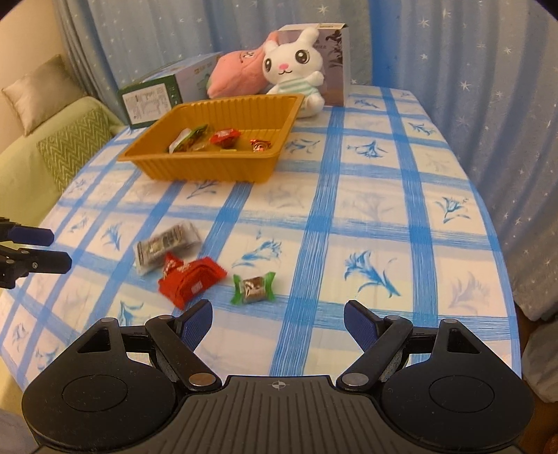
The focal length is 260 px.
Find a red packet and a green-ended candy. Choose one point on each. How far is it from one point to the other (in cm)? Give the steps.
Red packet: at (191, 281), depth ≈ 24.6 cm
Green-ended candy: at (253, 286), depth ≈ 24.4 cm
Gap in the image plane ≈ 6.2 cm
Depth gap = 24.6 - 24.4 = 0.2 cm
Total distance = √(gap in the image plane² + depth gap²) = √(6.2² + 0.2²) = 6.2 cm
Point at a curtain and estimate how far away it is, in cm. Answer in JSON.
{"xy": [453, 70], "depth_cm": 44.3}
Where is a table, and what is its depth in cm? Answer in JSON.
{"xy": [366, 209], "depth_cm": 30.7}
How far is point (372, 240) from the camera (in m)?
0.276
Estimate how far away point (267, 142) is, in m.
0.407
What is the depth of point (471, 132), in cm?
53.2
